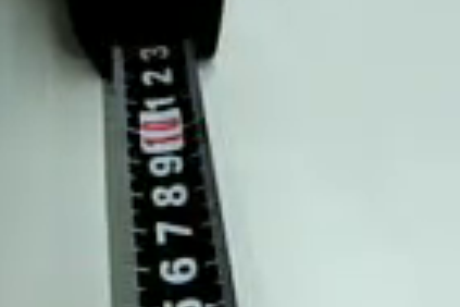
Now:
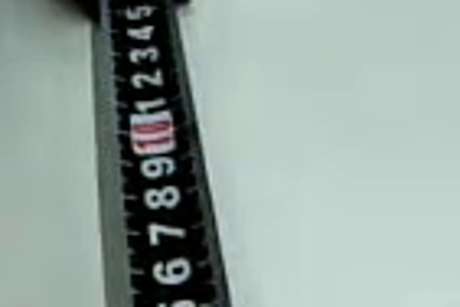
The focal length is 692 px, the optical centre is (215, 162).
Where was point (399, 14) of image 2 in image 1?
[430, 60]
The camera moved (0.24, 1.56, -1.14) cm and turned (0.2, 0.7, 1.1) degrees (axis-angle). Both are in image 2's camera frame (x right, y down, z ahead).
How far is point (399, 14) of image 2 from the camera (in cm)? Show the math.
Match in image 1: (430, 60)
Lens distortion: too large to triangulate
Depth ~ 20.6 cm
